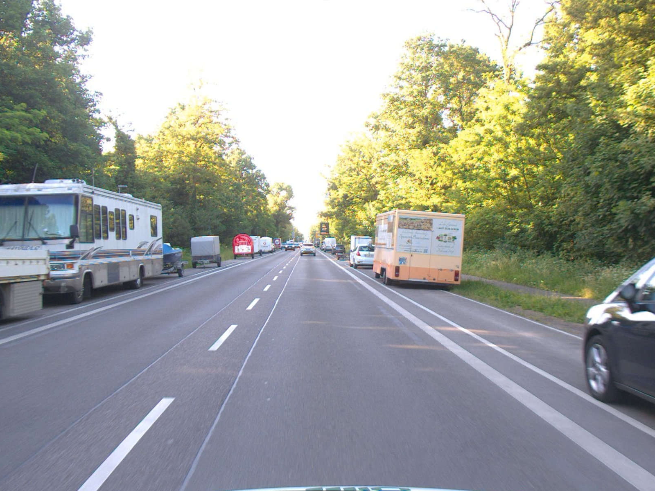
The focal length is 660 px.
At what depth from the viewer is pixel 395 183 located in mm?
63183

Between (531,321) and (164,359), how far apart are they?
26.8ft

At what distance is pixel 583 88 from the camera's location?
24.6 m

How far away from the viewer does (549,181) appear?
29714mm

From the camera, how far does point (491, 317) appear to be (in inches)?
569

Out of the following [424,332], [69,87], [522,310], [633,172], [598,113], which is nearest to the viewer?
[424,332]

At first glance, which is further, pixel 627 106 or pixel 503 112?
pixel 503 112

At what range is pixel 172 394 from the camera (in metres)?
6.68

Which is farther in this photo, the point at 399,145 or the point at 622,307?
the point at 399,145

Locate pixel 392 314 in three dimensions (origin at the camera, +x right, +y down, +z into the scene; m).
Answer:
(1.41, 1.44, 14.37)

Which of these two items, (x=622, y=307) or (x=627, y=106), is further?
(x=627, y=106)

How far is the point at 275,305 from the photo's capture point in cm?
1609

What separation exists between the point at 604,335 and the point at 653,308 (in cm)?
85

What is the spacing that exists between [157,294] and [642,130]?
1501 cm

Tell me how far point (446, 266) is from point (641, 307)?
58.4ft

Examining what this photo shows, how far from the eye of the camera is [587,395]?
690 centimetres

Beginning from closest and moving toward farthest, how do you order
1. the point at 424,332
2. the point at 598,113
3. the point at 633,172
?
1. the point at 424,332
2. the point at 633,172
3. the point at 598,113

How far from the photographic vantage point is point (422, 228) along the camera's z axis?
2375 cm

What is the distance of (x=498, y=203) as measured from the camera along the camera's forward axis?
34.5 m

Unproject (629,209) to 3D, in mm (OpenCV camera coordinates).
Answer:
(8428, -953, 18520)

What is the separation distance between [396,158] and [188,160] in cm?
2489

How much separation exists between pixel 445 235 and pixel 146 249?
429 inches

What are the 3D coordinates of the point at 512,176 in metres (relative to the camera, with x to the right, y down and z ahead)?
(9.13, -3.27, 32.67)
